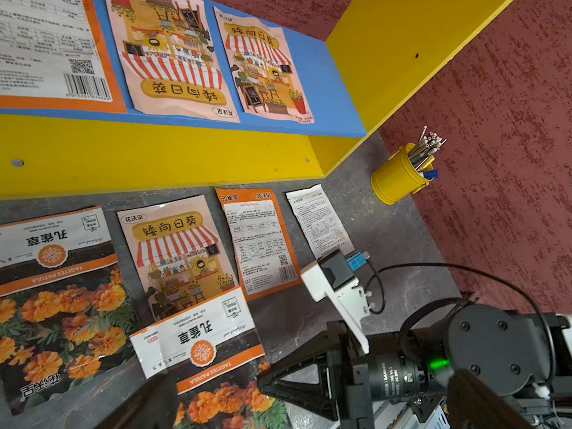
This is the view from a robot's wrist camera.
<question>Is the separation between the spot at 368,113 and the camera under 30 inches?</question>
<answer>yes</answer>
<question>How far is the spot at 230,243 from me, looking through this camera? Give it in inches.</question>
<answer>Around 17.4 inches.</answer>
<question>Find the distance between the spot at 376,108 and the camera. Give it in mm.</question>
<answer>Roughly 479 millimetres.</answer>
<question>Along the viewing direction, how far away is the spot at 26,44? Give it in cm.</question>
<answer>Its depth is about 26.2 centimetres.</answer>
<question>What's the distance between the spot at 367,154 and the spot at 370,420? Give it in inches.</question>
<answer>About 24.5 inches, straight-line.</answer>
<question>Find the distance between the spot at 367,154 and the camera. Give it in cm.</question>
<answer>74.2 centimetres from the camera.</answer>
